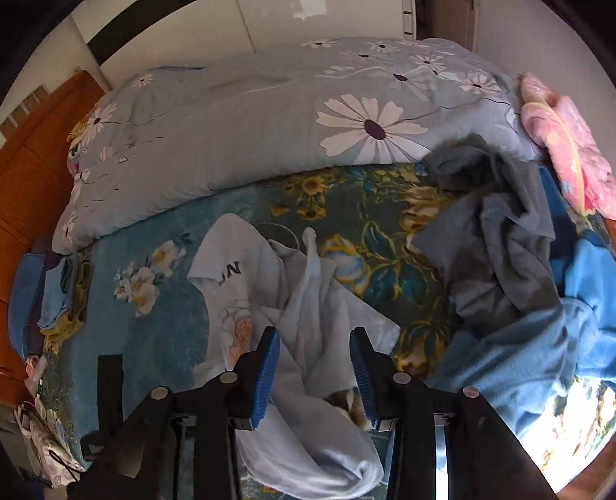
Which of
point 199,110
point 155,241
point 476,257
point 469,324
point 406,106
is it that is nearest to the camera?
point 469,324

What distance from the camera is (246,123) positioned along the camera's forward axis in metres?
0.40

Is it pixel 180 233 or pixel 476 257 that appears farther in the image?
pixel 180 233

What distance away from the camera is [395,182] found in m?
0.34

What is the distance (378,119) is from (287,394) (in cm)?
41.6

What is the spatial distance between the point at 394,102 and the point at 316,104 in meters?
0.15

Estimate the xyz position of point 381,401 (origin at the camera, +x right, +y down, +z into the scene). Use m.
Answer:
(0.024, 0.045, 0.070)

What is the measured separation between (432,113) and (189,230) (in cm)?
49.6

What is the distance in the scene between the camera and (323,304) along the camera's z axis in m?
0.27

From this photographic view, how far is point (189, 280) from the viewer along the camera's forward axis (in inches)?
13.49

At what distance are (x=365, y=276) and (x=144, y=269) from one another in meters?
0.41

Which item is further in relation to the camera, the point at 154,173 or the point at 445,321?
the point at 154,173

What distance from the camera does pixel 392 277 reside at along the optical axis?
0.923 feet

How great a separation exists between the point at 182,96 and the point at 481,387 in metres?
1.22

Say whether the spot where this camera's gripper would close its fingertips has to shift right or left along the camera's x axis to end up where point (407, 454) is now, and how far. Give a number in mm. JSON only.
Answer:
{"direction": "right", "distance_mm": 24}

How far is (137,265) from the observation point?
39.1 cm

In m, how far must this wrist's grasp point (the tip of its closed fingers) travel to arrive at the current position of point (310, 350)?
0.13

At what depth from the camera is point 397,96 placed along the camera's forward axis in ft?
1.15

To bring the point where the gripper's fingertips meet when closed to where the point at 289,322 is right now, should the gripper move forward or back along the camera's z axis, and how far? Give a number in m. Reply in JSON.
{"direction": "forward", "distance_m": 0.116}

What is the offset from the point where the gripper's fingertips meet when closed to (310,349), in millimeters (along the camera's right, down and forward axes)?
(-2, 49, 122)

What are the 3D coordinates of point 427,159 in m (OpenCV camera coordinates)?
(0.181, -0.176, 0.311)

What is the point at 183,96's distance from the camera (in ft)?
2.25

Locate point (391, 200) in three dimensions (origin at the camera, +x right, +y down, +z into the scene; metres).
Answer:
(0.118, -0.106, 0.328)

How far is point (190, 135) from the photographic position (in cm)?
44.9

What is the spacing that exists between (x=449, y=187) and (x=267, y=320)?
32.4 cm

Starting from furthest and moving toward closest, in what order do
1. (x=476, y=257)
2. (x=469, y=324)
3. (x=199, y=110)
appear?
1. (x=199, y=110)
2. (x=476, y=257)
3. (x=469, y=324)

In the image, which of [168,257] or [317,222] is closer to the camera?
[317,222]
